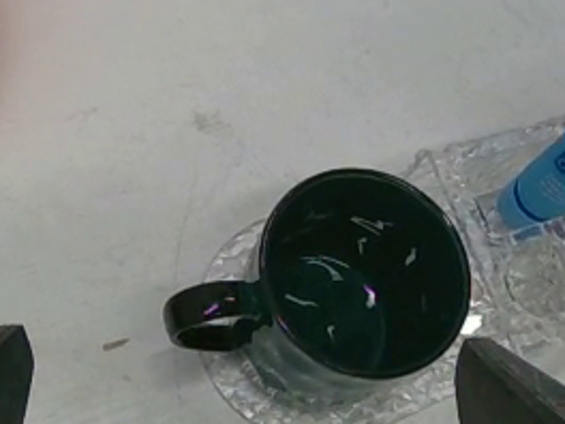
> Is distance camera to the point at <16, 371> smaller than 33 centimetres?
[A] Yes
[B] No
[A]
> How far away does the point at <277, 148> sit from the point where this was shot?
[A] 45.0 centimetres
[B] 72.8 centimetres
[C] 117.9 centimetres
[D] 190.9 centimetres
[A]
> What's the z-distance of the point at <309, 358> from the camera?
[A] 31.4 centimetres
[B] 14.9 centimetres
[A]
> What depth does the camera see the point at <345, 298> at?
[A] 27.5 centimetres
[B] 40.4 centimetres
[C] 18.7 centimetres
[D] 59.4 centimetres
[B]
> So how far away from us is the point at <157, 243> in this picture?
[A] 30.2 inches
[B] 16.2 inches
[B]
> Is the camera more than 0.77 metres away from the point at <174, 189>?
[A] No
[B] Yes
[A]
